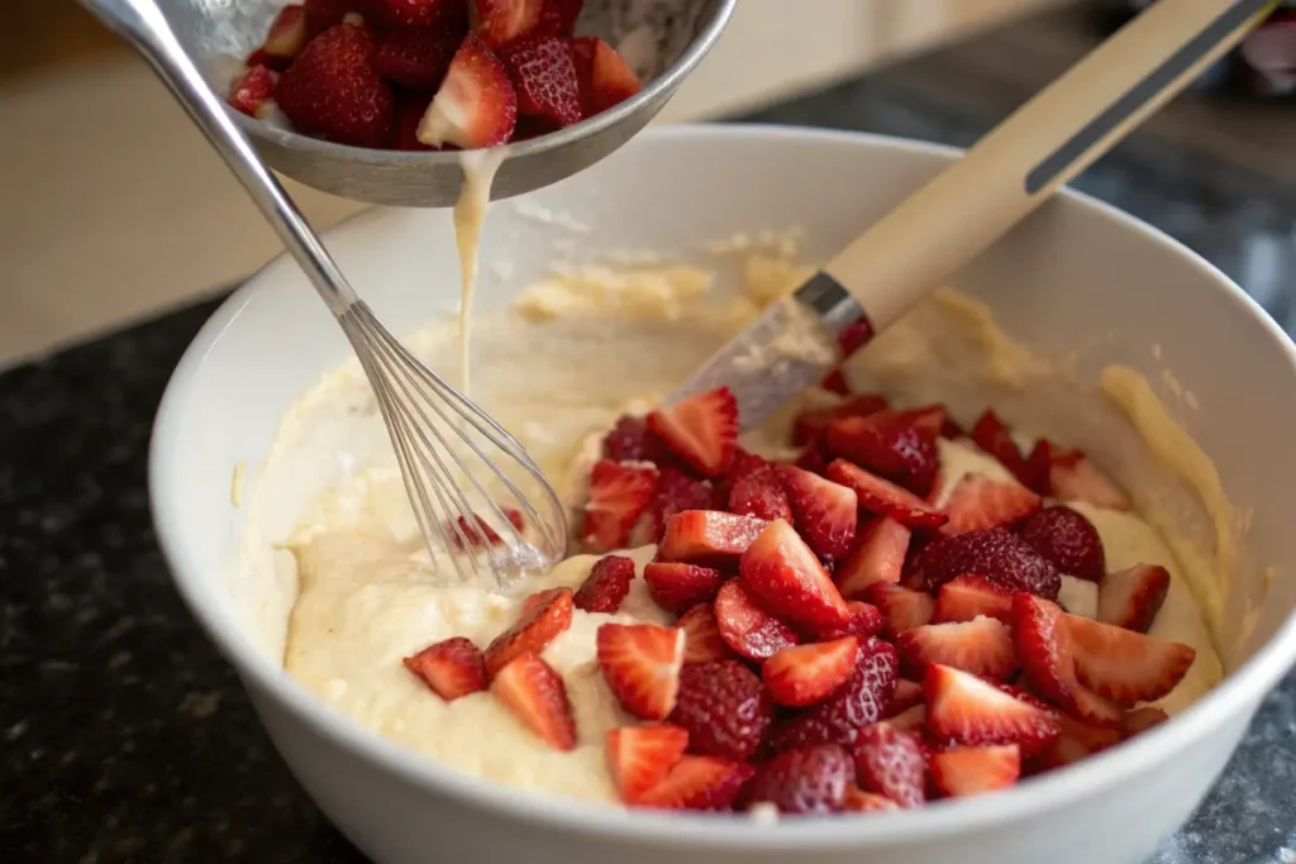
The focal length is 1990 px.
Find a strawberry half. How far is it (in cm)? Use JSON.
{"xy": [982, 712], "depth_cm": 38.8}
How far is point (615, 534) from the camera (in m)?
0.469
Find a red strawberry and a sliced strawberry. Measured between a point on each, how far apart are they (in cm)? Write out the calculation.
Red strawberry: at (987, 562), depth ≈ 43.9 cm
Sliced strawberry: at (846, 703), depth ≈ 39.3 cm
Offset in the image plane ≈ 4.4 cm
Depth offset = 43.9 - 39.3 = 4.6 cm
Distance = √(offset in the image plane² + depth offset²) = √(4.4² + 4.6²) = 6.4 cm
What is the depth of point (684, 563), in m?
0.432
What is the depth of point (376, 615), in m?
0.424
